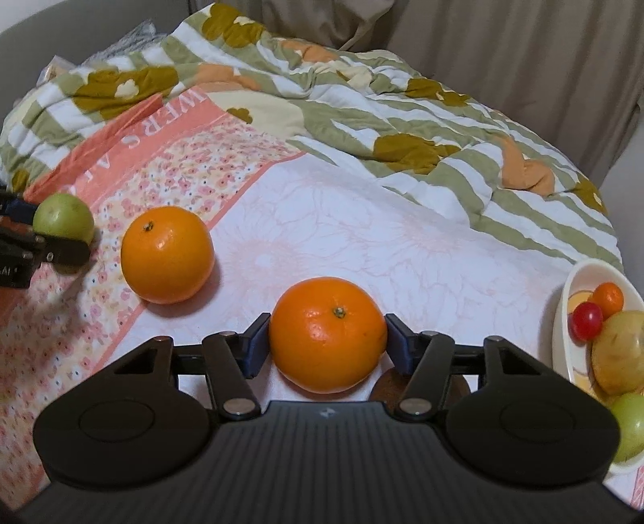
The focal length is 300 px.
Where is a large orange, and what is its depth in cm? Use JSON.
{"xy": [327, 330], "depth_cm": 11.3}
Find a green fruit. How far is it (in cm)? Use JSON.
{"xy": [72, 224], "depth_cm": 14.7}
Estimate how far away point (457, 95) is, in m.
0.922
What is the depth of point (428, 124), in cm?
70.5
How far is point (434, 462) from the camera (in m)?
0.040
